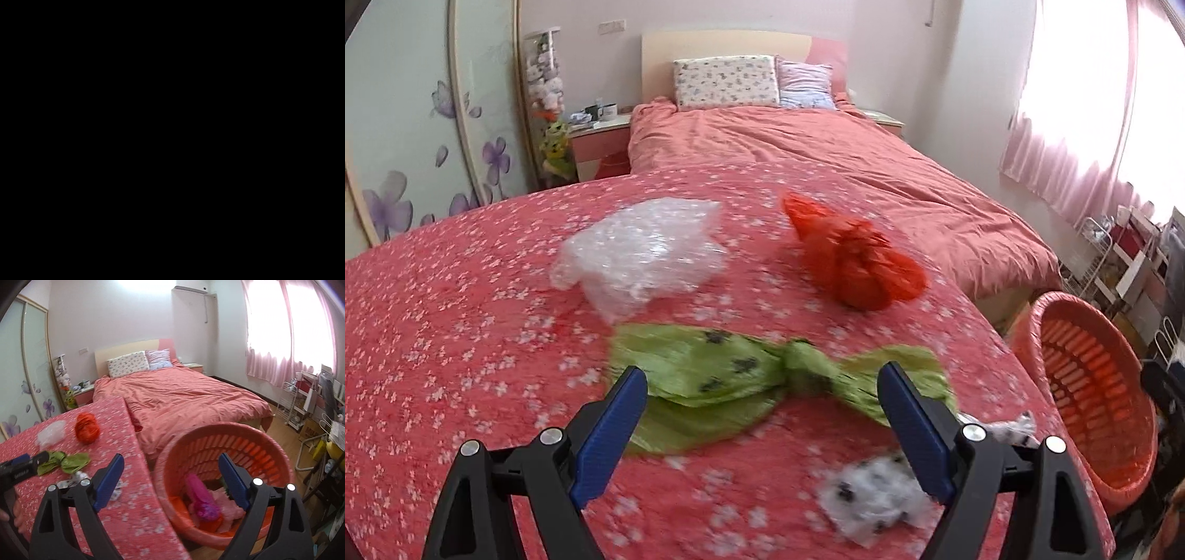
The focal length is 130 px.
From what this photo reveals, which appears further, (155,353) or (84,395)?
(155,353)

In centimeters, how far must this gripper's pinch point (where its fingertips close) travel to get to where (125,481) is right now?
11.6

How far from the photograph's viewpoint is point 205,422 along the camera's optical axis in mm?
747

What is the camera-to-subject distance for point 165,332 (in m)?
2.195

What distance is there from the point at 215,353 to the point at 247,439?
3.129 meters

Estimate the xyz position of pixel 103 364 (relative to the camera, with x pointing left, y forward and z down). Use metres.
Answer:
(1.189, 1.933, -0.971)

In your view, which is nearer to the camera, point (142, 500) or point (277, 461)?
point (142, 500)

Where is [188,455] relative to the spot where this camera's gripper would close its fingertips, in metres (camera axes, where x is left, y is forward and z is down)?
(-0.040, 0.198, 0.052)

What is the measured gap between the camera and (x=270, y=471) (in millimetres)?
233

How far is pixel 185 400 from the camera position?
40.01 inches

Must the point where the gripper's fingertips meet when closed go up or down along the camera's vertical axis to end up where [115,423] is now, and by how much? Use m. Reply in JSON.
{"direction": "up", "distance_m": 0.029}

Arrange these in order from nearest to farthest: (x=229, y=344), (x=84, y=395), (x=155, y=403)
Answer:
(x=155, y=403), (x=84, y=395), (x=229, y=344)

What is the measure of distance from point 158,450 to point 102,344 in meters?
2.242

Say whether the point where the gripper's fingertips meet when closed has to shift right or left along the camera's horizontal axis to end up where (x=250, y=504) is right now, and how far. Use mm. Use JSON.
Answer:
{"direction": "right", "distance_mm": 41}

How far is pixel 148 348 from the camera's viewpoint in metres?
2.145

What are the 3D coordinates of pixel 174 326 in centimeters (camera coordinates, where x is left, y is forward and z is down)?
(-5.7, 219.8, -191.5)

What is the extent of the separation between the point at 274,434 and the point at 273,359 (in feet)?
4.203

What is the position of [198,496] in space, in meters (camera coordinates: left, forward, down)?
(-0.065, 0.283, 0.186)

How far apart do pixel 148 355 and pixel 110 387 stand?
985 millimetres

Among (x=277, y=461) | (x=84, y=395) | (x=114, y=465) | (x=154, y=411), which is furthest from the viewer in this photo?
(x=84, y=395)

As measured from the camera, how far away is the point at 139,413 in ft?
2.818

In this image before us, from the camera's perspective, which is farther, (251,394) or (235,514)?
(251,394)

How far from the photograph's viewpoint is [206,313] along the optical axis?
2246mm

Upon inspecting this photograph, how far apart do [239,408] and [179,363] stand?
1762 millimetres

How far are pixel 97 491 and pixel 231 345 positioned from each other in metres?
3.071

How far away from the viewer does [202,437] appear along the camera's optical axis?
32.9 cm

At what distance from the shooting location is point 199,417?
778 mm
